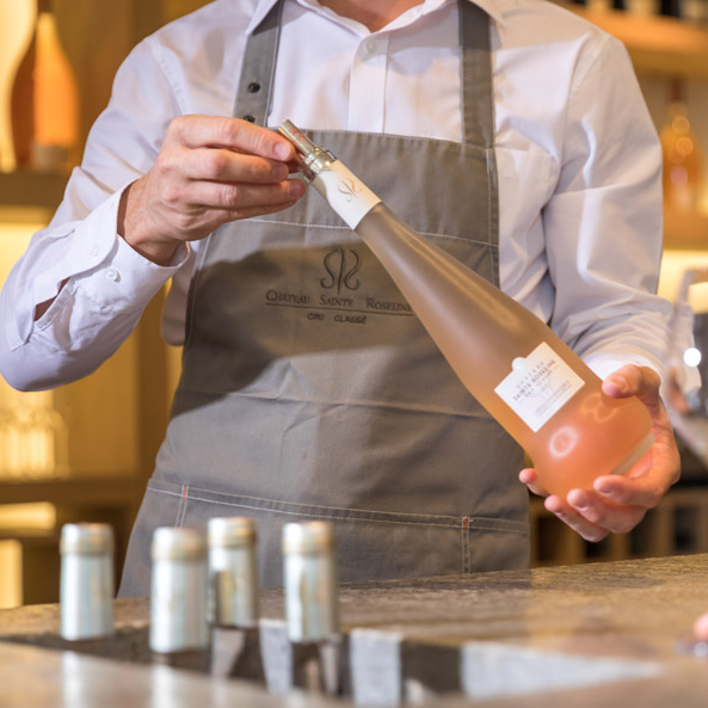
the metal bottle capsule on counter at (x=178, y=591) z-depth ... 1113mm.
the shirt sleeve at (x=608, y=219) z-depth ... 1625mm.
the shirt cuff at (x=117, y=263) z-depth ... 1485mm.
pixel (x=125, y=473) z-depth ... 2365mm.
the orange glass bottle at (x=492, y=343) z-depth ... 1470mm.
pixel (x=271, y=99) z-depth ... 1621mm.
